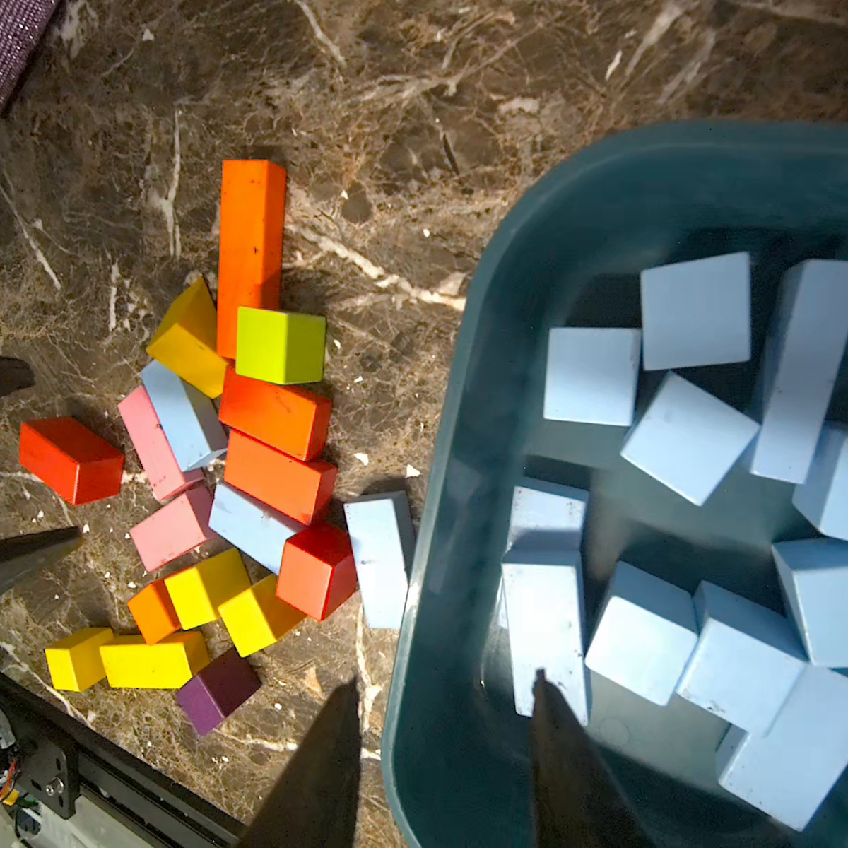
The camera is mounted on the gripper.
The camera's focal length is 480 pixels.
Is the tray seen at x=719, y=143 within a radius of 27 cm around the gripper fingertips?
yep
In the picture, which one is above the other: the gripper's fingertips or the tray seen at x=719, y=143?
the tray seen at x=719, y=143
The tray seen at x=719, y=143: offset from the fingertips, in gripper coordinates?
right: 6.4 cm, up: 9.5 cm, forward: 6.4 cm
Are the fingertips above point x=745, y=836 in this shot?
yep
